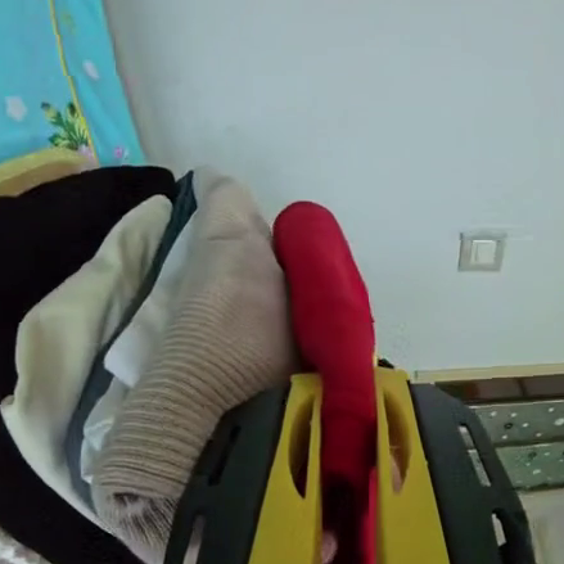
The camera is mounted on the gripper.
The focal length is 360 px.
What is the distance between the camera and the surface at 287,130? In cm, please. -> Approximately 157.5 centimeters
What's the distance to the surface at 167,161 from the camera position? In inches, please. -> Approximately 67.9 inches
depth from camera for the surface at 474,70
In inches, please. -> Approximately 48.7 inches
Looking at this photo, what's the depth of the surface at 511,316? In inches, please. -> Approximately 73.1 inches
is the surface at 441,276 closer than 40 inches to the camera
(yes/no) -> No
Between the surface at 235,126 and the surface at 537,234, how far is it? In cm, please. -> Approximately 153.2 centimeters
